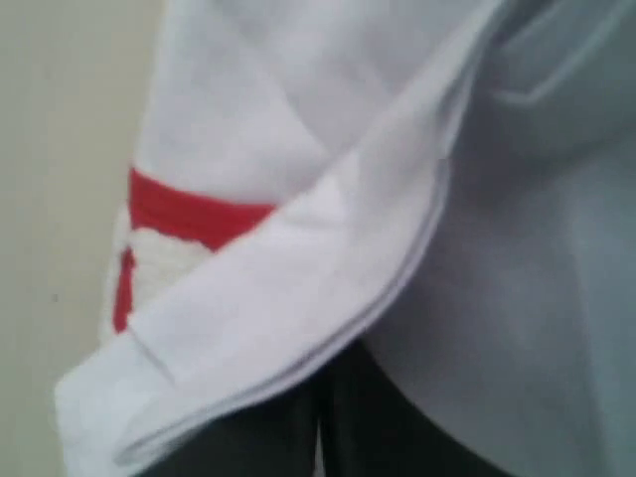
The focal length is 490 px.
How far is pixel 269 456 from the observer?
0.203 ft

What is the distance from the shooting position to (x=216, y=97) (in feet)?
0.47

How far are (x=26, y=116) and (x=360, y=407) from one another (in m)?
0.17

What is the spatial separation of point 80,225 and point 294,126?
0.10 meters

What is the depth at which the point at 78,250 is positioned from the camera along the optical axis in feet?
0.61

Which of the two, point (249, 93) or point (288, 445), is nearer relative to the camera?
point (288, 445)

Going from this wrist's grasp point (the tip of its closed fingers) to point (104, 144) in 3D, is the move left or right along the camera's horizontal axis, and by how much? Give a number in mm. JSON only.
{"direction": "left", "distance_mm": 74}

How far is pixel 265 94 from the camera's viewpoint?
138 mm

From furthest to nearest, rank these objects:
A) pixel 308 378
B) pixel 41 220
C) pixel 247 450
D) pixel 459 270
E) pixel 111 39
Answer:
1. pixel 41 220
2. pixel 111 39
3. pixel 459 270
4. pixel 308 378
5. pixel 247 450

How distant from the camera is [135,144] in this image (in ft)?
0.53

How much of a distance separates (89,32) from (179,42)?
0.04 m

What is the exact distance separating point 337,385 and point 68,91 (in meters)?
0.15

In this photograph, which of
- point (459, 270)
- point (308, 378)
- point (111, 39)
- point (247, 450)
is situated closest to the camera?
point (247, 450)

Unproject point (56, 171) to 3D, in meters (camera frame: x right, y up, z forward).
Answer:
(-0.096, 0.017, 0.183)

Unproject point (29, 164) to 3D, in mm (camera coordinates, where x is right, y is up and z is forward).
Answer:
(-109, 20, 188)

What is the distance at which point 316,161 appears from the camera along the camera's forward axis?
0.13 m

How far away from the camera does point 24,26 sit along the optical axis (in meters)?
0.18

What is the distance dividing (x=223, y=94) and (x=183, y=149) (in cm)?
2.1

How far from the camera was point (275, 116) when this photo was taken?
0.448ft

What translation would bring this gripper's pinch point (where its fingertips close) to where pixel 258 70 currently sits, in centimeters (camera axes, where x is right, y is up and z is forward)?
(-1.8, 7.3, 1.8)

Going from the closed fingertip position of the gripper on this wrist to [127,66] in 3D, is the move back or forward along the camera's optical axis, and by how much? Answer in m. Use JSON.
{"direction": "forward", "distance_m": 0.039}

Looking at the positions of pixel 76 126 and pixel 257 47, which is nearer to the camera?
pixel 257 47

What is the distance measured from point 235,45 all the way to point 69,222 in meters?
0.10

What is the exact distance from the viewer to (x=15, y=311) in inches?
8.18

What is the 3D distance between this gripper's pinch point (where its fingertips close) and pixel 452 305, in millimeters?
35

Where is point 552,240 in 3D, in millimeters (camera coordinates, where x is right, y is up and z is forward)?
(56, -6, 116)

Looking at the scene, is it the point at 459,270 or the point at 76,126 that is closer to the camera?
the point at 459,270
